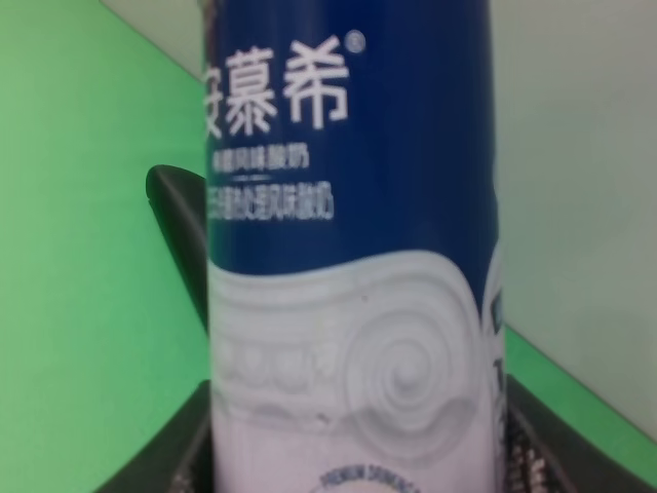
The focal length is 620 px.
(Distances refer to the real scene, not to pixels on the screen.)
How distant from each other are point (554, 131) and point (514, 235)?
0.090 m

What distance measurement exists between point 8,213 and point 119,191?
0.083m

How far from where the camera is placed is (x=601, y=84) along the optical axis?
15.93 inches

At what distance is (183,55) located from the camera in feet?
2.153

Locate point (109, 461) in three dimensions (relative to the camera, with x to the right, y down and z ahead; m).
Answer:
(-0.130, 0.126, 0.372)

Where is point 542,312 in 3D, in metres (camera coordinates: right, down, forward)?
(0.167, 0.051, 0.497)

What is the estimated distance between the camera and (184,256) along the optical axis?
1.551ft

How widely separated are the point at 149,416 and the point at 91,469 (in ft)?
0.148

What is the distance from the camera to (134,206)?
51.1 centimetres

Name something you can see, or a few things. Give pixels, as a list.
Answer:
- bottle (349, 205)

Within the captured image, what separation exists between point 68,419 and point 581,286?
36.3 centimetres

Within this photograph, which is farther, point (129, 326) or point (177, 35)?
point (177, 35)

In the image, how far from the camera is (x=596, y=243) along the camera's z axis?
0.448 metres

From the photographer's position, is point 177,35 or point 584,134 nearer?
point 584,134

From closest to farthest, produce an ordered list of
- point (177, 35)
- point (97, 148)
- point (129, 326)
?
point (129, 326) < point (97, 148) < point (177, 35)

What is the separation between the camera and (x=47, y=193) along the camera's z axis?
19.47 inches

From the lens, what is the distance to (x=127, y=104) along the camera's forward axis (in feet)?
1.951

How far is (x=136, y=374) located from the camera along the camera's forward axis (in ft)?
1.359
